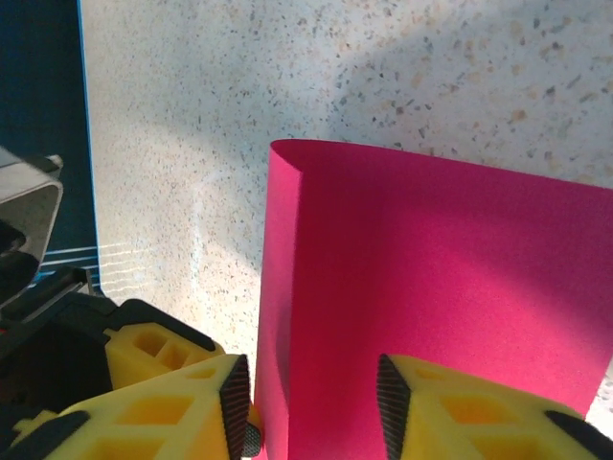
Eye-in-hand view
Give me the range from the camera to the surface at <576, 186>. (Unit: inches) 3.7 in
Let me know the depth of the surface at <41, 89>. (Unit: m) 0.568 m
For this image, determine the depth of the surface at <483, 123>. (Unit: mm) 111 mm
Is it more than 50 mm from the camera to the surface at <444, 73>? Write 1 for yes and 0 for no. 1
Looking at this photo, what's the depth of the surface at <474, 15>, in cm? 10.9 cm
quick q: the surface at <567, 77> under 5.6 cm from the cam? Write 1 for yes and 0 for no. 0
